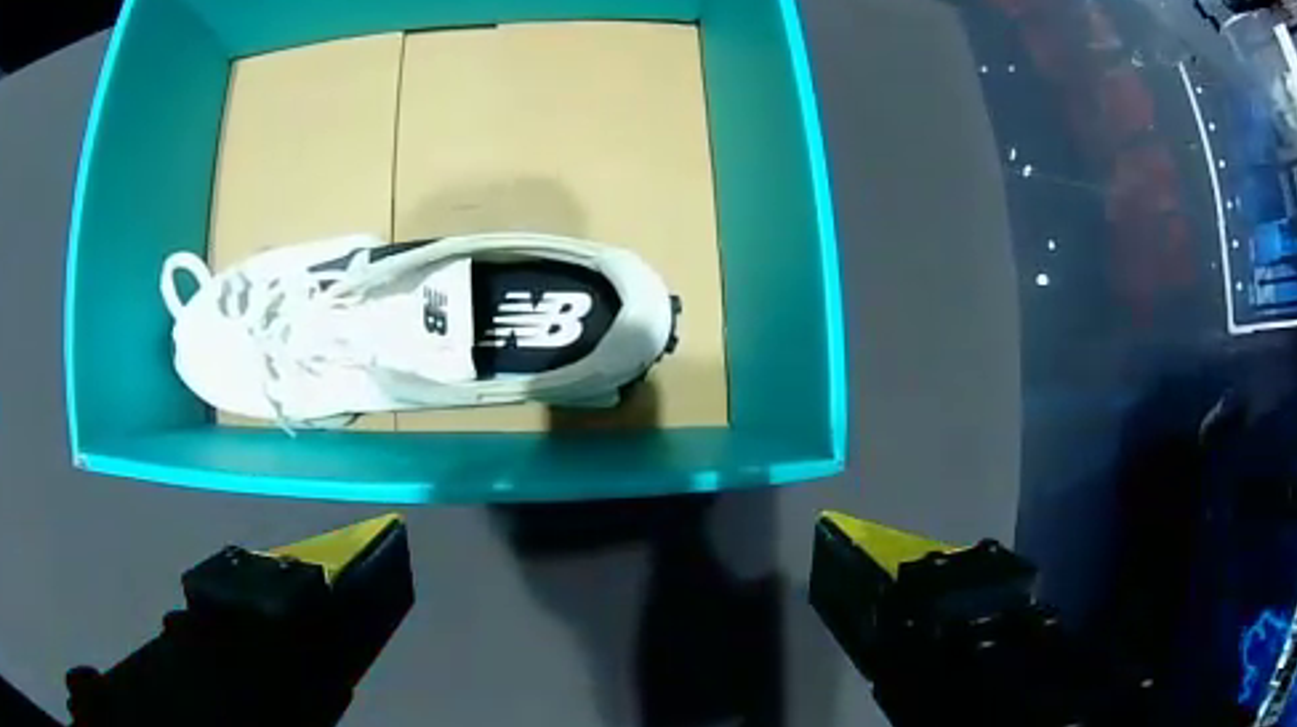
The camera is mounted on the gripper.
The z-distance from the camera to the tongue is 24.0 cm.
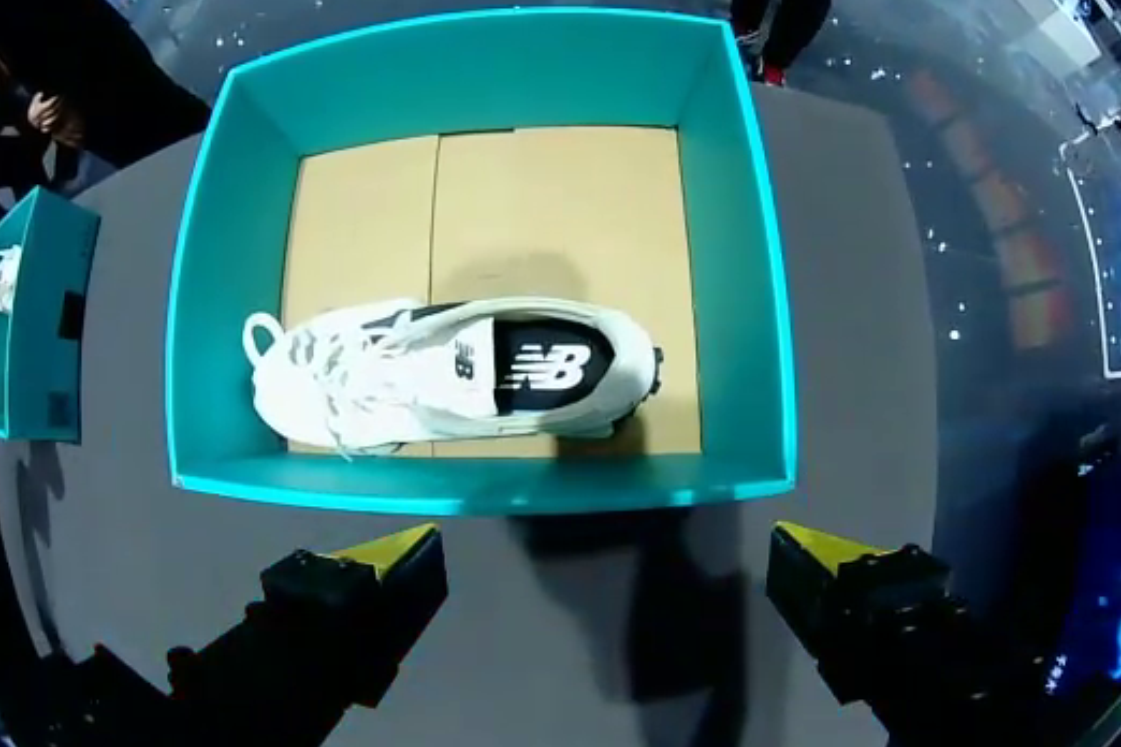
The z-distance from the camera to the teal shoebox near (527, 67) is 27.6 cm.
